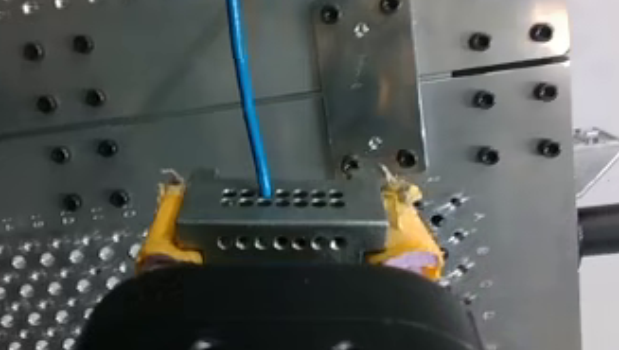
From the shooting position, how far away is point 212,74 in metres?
0.34

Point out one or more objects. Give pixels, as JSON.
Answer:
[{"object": "connector", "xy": [279, 216]}]

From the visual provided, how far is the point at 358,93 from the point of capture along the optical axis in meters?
0.33

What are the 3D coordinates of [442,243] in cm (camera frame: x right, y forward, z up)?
(7.9, 34.5, -4.1)

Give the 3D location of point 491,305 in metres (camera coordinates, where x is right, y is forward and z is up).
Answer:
(0.110, 0.351, -0.079)

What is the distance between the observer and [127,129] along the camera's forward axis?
1.139ft

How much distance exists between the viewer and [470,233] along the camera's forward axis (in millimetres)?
342

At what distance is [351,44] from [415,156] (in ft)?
0.24

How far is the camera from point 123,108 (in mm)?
345

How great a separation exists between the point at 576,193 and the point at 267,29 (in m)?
0.20

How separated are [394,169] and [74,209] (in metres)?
0.20

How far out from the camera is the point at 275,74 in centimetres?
33.4

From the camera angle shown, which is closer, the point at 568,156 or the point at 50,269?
the point at 568,156

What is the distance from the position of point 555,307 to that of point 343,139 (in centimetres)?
16.2

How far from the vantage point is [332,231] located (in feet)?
0.37

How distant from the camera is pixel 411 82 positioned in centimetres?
32.1
